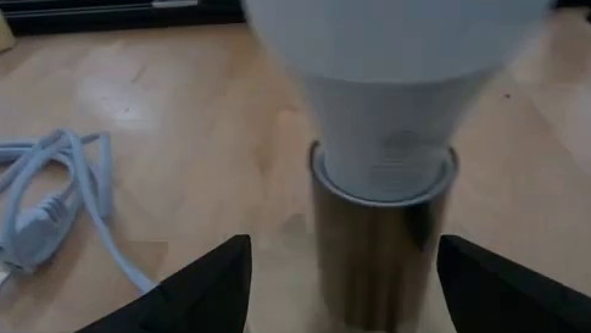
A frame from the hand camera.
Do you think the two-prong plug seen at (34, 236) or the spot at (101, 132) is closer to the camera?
the two-prong plug seen at (34, 236)
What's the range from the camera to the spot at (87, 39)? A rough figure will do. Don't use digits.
forty-two centimetres
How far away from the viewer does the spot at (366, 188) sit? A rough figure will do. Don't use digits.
ten centimetres
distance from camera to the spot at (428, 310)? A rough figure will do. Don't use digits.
fifteen centimetres
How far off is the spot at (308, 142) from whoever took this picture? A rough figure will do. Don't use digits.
twenty-five centimetres
